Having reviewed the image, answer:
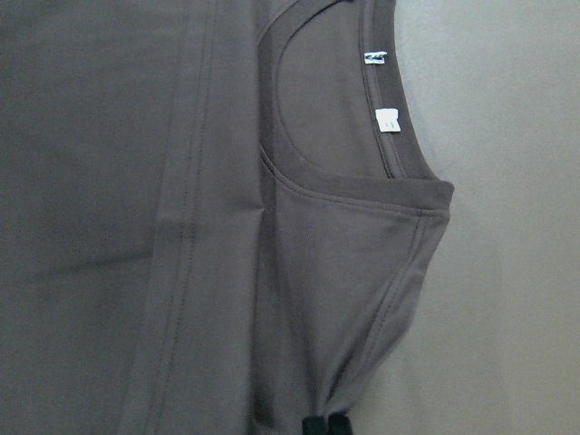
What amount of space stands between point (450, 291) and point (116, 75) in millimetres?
243

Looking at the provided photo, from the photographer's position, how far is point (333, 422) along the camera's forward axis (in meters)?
0.172

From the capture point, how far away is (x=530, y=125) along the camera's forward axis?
27.0 centimetres

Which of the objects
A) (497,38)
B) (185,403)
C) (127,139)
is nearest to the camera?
(185,403)

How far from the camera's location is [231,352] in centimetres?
20.8

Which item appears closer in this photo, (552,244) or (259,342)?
(259,342)

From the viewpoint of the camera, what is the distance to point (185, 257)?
22.8 centimetres

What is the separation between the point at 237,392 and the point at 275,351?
0.028 meters

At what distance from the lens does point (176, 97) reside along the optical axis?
0.266 m

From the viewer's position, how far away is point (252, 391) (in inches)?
8.04

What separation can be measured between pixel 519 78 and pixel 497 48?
27 millimetres

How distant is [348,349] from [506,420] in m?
0.088

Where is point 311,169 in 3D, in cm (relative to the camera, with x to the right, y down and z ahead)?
(1.2, -2.8, 25.1)

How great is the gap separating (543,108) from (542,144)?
0.028m

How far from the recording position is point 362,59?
0.282 m

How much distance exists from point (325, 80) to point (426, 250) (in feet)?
0.425

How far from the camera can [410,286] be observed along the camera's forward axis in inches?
8.43

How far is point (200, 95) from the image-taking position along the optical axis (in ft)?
0.874

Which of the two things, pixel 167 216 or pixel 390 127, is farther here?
pixel 390 127

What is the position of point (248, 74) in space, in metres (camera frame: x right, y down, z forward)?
(-0.028, -0.092, 0.274)

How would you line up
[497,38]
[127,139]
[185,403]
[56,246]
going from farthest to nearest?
[497,38] > [127,139] > [56,246] > [185,403]

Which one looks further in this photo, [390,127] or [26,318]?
[390,127]

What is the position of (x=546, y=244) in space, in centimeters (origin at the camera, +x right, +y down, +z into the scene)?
(14.8, 1.6, 24.1)
